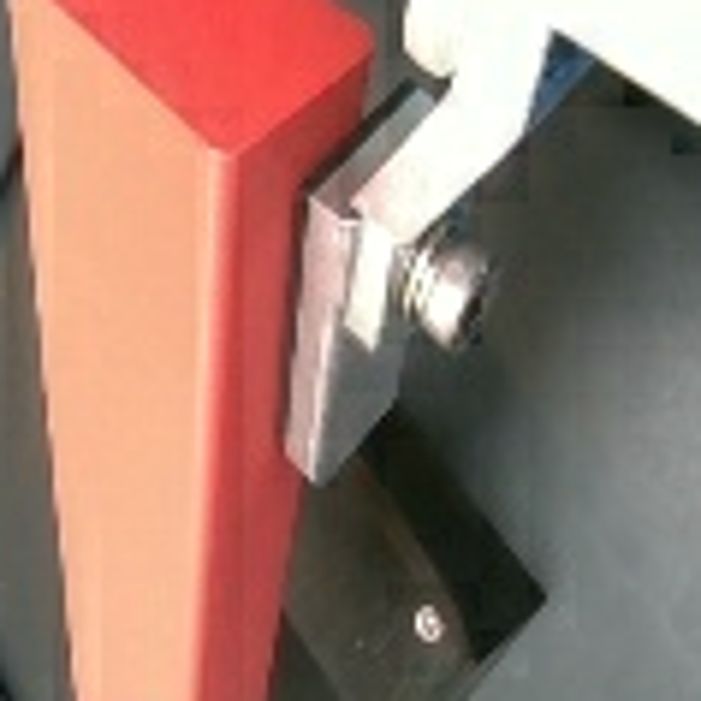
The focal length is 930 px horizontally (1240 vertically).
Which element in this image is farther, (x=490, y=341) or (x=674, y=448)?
(x=490, y=341)

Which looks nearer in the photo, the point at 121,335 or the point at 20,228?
the point at 121,335

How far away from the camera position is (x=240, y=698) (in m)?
0.179

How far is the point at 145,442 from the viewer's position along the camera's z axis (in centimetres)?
13.1

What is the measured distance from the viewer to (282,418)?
0.437ft

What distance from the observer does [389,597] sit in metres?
0.348

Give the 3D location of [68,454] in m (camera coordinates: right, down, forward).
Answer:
(-0.048, 0.013, 0.152)

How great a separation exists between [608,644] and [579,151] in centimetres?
12.3

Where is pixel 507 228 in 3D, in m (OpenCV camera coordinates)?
(0.052, -0.030, 0.337)

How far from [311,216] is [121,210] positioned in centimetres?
2.3

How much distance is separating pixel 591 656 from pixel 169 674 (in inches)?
7.98

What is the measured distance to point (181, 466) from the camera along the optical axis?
0.127 m

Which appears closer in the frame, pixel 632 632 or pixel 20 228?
pixel 632 632

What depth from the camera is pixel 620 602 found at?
322mm

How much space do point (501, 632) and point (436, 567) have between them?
2.5cm

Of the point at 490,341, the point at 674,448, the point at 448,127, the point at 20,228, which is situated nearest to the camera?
the point at 448,127

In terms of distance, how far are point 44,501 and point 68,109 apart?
348mm

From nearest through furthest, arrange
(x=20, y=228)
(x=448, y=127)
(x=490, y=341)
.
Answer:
(x=448, y=127)
(x=490, y=341)
(x=20, y=228)

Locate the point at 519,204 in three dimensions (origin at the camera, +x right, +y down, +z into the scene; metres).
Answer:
(0.056, -0.036, 0.335)

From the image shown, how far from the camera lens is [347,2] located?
0.362 metres

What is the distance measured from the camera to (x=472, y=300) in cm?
10.8

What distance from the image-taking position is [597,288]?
325mm

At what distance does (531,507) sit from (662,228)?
0.259 feet
